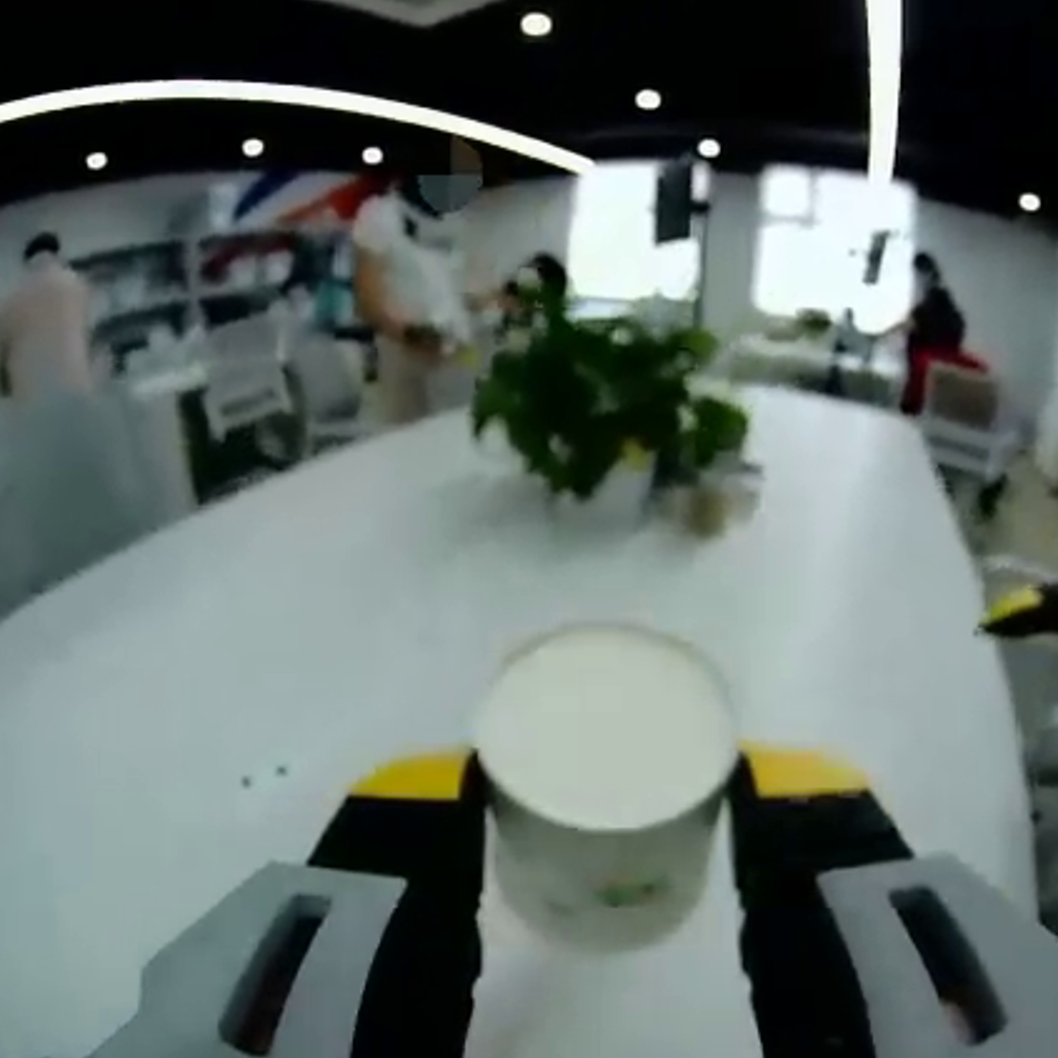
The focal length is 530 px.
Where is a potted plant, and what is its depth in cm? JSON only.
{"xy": [606, 406], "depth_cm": 60.5}
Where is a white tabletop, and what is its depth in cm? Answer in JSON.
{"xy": [191, 709], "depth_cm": 37.8}
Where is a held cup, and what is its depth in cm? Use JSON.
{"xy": [601, 781], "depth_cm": 9.0}
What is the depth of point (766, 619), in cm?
57.2
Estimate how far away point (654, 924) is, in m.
0.108
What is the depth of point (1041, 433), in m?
3.502
